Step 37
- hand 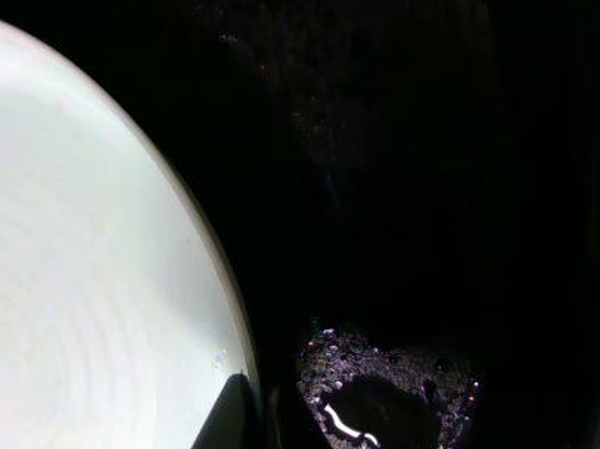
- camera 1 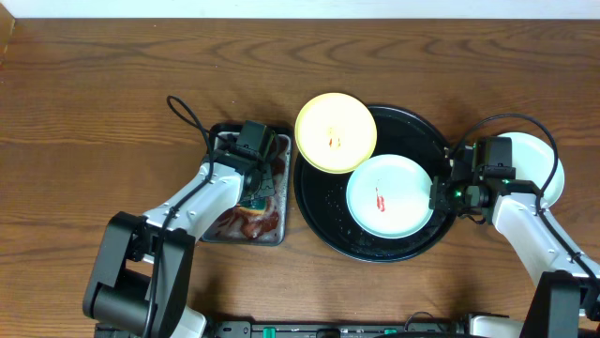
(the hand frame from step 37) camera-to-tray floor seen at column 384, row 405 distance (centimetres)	12
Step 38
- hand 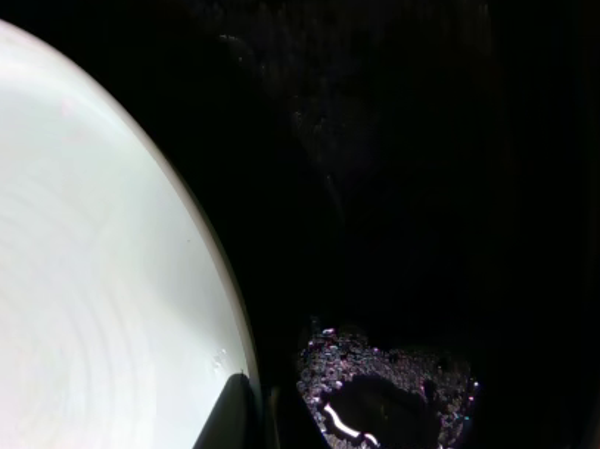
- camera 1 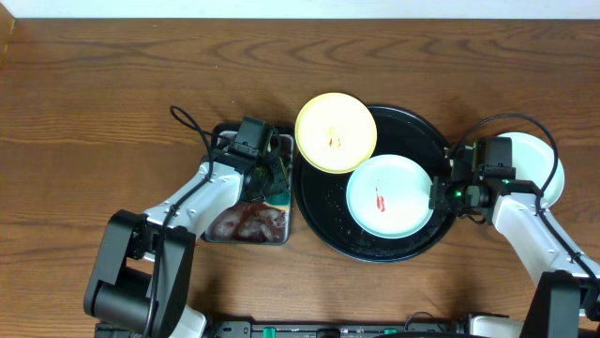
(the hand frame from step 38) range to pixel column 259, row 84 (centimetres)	11
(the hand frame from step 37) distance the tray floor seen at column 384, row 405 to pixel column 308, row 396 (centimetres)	2
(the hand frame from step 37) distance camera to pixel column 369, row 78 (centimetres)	11
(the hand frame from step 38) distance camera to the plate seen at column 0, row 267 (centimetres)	12
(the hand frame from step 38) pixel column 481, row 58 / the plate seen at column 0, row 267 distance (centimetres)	13
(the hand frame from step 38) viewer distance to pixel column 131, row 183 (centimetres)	11
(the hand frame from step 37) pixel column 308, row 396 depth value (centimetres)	12
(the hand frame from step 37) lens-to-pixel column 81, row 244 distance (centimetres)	11
